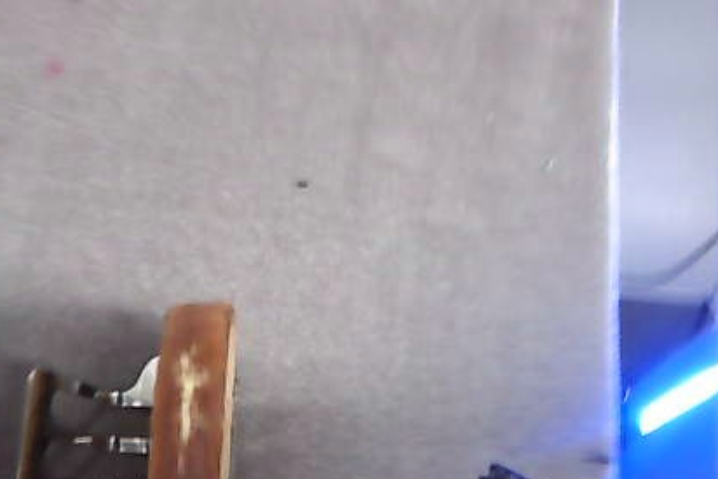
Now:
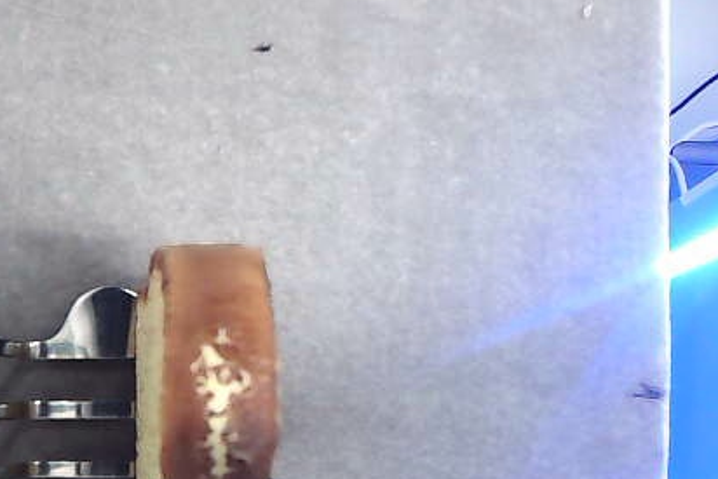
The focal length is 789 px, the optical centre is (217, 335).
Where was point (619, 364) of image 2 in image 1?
[574, 435]
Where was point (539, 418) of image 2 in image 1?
hidden
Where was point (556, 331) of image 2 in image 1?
[523, 406]
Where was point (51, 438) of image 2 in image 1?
[121, 466]
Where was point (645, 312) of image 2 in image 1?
[595, 395]
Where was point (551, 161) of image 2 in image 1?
[520, 274]
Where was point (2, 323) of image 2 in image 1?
[92, 376]
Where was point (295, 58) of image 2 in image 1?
[325, 192]
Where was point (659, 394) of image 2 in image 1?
[608, 460]
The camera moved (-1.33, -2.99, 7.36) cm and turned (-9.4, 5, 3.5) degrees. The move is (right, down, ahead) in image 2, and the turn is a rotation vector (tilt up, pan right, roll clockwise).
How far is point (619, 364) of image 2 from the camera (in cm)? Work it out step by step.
Same point in image 1: (574, 435)
Lens distortion: small
With the camera's turn undone = (574, 435) rotated by (9.4, -5, -3.5) degrees = (494, 285)
Parallax in x = 494 - 619 = -125 px
Pixels from centre = 494 - 217 = 277 px
Depth = (focal length · move right - pixels from centre · move ahead) / parallax = (789 · (-1.33) - 277 · 7.36) / (-125) = (-1049.37 - 2038.72) / (-125) = -3088.09 / (-125) = 24.7 cm
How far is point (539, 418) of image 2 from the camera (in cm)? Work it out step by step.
Same point in image 1: hidden, so can't triangulate
Estimated depth ≈ 24.8 cm
